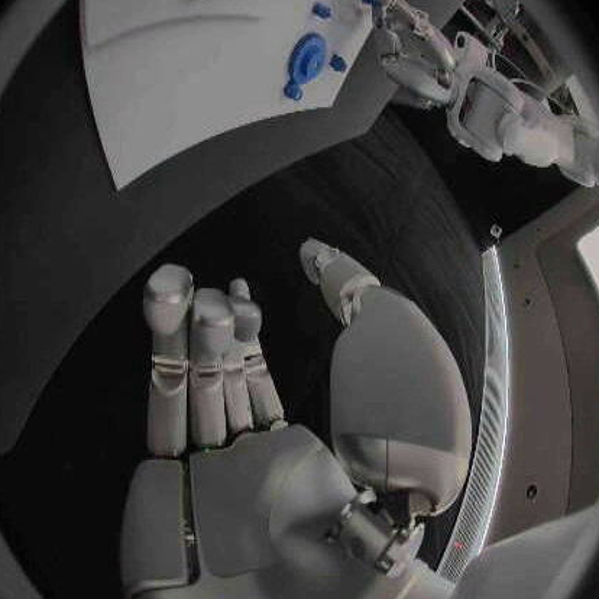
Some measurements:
At what distance from the camera does the surface at <402, 271> appear?
(A) 8.91 m
(B) 4.50 m
(C) 1.15 m
(D) 2.27 m
C
Let me check the distance from the surface at <193, 156> to the surface at <397, 246>.
(A) 2.72 m
(B) 1.85 m
(C) 1.25 m
C
distance from camera to the surface at <356, 174>?
(A) 0.56 m
(B) 1.15 m
(C) 2.35 m
(D) 4.79 m
B
Let me know the depth of the surface at <397, 246>.
(A) 0.53 m
(B) 0.79 m
(C) 1.18 m
C
Can you tell how far the surface at <193, 156> is from the camera?
(A) 0.09 m
(B) 0.77 m
(C) 0.38 m
(D) 0.19 m
D
